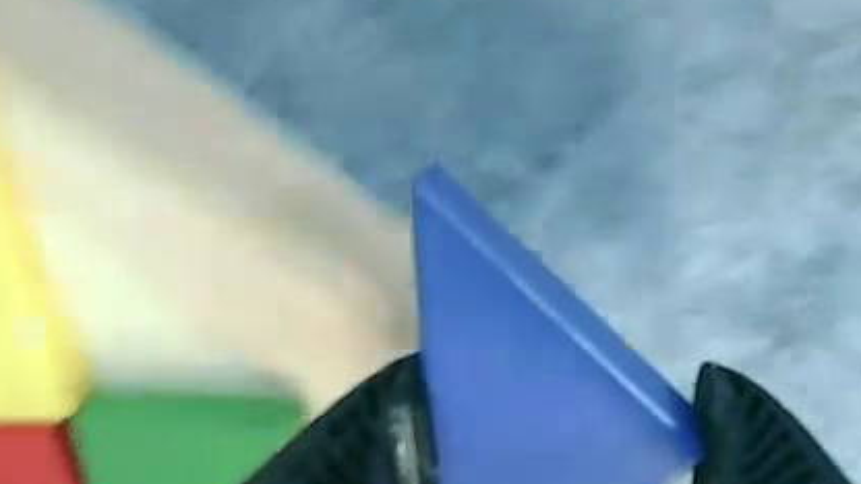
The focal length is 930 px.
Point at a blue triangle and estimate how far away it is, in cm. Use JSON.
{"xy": [557, 425], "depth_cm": 11.1}
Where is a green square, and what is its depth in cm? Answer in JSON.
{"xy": [162, 456], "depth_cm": 14.8}
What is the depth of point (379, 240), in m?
0.13
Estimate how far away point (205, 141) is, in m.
0.12
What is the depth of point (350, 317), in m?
0.14
